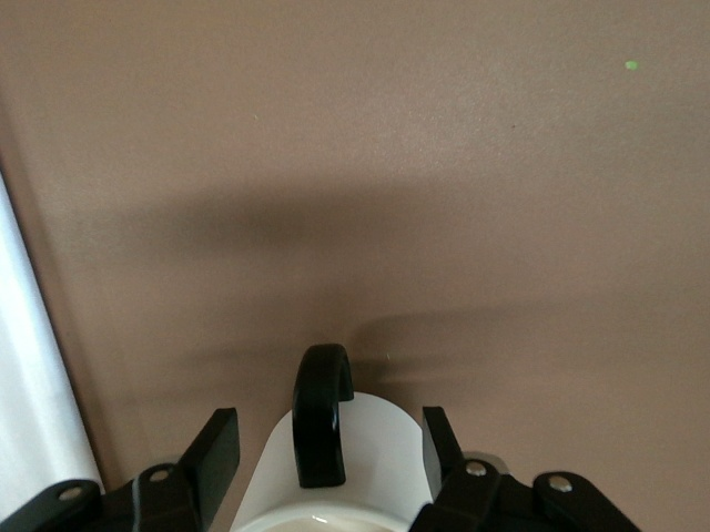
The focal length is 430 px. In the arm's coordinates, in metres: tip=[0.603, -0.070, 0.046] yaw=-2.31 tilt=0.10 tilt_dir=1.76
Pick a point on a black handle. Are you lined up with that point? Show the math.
Black handle: pixel (322, 415)
Spot straight below the gripper: (329, 423)
Gap right in the picture ≈ 0.000 m
Gap up in the picture ≈ 0.012 m
Picture right, in the arm's axes = (cos(yaw), sin(yaw)) = (cos(-2.31), sin(-2.31)) = (-0.674, -0.739)
Picture up, in the arm's axes = (-sin(yaw), cos(yaw)) = (0.739, -0.674)
Move = gap right × picture right + gap up × picture up = 0.000 × (-0.674, -0.739) + 0.012 × (0.739, -0.674) = (0.009, -0.008) m
New position = tip + move = (0.603, -0.070) + (0.009, -0.008) = (0.612, -0.078) m
Length of the move = √(0.009² + (-0.008)²) = 0.012 m
Lined up (within 0.02 m)? 0.012 < 0.02, so yes
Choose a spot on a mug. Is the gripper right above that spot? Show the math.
Mug: pixel (376, 466)
Spot straight below the gripper: (329, 423)
Gap right in the picture ≈ 0.019 m
Gap up in the picture ≈ -0.021 m
Picture right, in the arm's axes = (cos(yaw), sin(yaw)) = (cos(-2.31), sin(-2.31)) = (-0.674, -0.739)
Picture up, in the arm's axes = (-sin(yaw), cos(yaw)) = (0.739, -0.674)
Move = gap right × picture right + gap up × picture up = 0.019 × (-0.674, -0.739) + (-0.021) × (0.739, -0.674) = (-0.028, 0.000) m
New position = tip + move = (0.603, -0.070) + (-0.028, 0.000) = (0.575, -0.070) m
Length of the move = √((-0.028)² + 0.000²) = 0.028 m
Lined up (within 0.02 m)? 0.028 ≥ 0.02, so no
